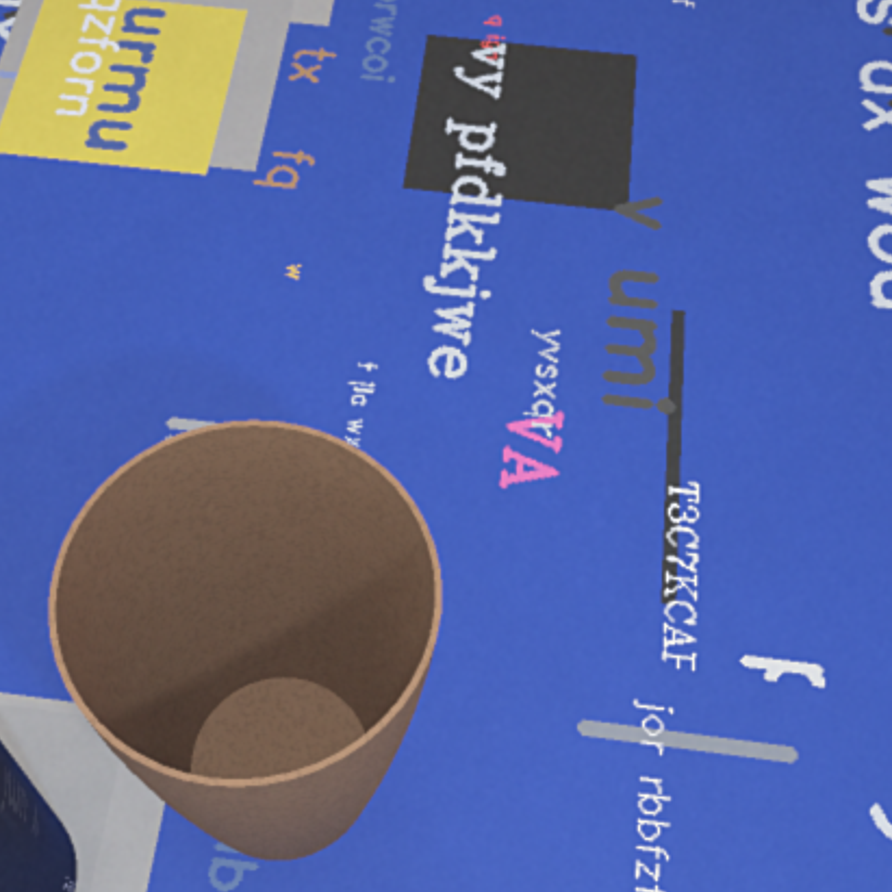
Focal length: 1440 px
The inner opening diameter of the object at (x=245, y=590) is 93 mm.
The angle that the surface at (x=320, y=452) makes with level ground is 87 deg.
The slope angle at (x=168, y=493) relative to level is 86 deg.
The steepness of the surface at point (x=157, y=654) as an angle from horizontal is 83 deg.
